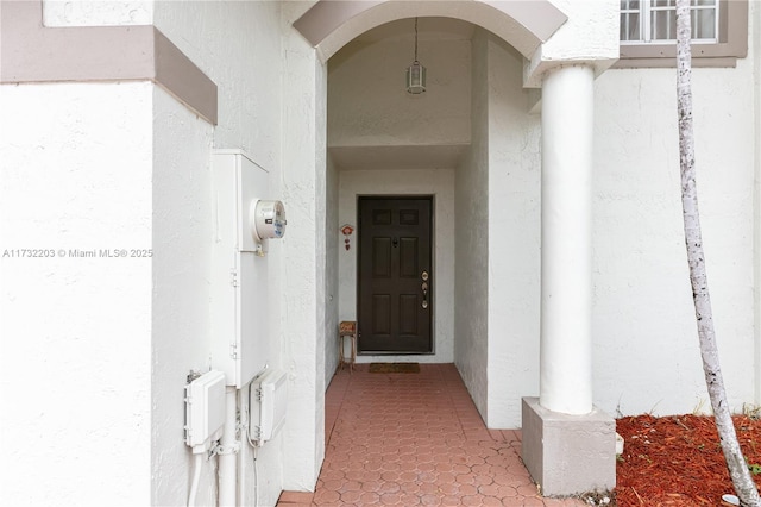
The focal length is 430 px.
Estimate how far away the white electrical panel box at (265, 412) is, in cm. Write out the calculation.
Edges: (268, 369), (268, 441)
Actual span ~ 38.1 cm
Apparent span = 441 - 369 = 72 px
Depth = focal length * actual span / apparent span = 430 * 38.1 / 72 = 227.5 cm
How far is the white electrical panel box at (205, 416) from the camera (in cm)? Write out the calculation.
Edges: (204, 373), (203, 451)
Actual span ~ 30.5 cm
Apparent span = sqrt((204 - 203)**2 + (451 - 373)**2) = 78 px
Depth = focal length * actual span / apparent span = 430 * 30.5 / 78 = 168.1 cm
